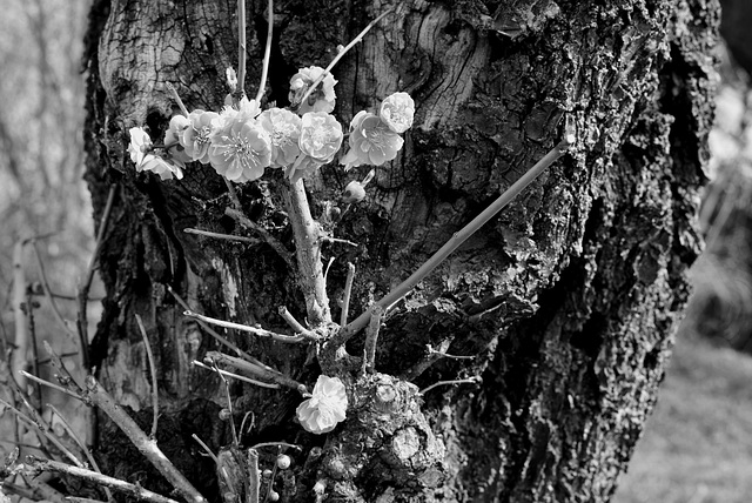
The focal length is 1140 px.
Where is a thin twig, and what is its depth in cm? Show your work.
Position in the image: (457, 239)
Edges: (333, 342), (572, 138)
Size in the image = sqrt((572 - 333)^2 + (342 - 138)^2) = 314 px
Actual size: about 13.5 cm
Depth = focal length * actual size / size in the image = 1140 * 13.5 / 314 = 49.0 cm
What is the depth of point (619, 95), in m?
0.58
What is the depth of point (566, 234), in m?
0.59
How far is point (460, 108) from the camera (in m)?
0.57
